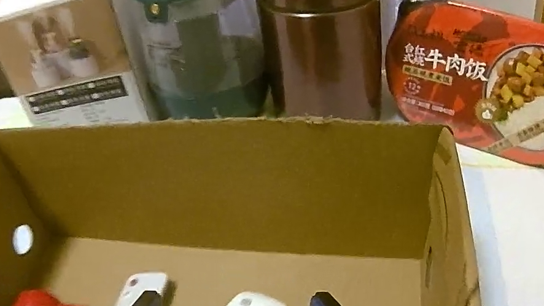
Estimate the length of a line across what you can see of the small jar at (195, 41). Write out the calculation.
Real span: about 10.7 cm
Endpoints: (145, 49), (258, 32)
Span in pixels = sqrt((258 - 145)^2 + (49 - 32)^2) = 114 px
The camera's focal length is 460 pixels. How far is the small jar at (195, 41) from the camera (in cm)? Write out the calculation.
Distance = focal length * real span / span in pixels = 460 * 10.7 / 114 = 43.2 cm
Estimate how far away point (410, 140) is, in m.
0.247
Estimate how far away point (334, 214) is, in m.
0.305
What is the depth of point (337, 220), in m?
0.309
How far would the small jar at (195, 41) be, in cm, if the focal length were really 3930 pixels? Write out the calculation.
Distance = focal length * real span / span in pixels = 3930 * 10.7 / 114 = 368.9 cm
